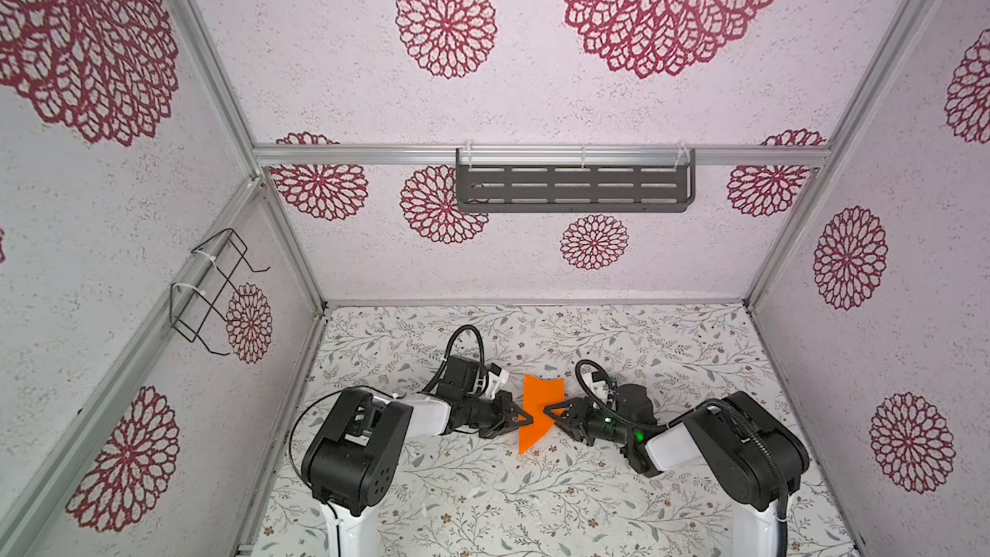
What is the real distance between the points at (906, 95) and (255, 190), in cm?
122.3
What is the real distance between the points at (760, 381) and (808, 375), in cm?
11.4
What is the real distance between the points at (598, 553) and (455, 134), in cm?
85.7
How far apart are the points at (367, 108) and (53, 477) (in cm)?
75.4
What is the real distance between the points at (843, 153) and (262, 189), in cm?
120.1
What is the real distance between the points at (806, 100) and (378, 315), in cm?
105.8
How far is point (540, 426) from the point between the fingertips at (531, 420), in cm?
2.3
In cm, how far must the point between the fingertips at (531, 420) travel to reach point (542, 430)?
3.1
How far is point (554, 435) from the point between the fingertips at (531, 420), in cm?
6.1
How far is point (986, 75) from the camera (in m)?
0.664
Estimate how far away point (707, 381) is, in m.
1.079
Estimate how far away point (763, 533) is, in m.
0.581
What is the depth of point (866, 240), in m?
0.896
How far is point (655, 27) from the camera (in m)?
0.790
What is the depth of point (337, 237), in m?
1.118
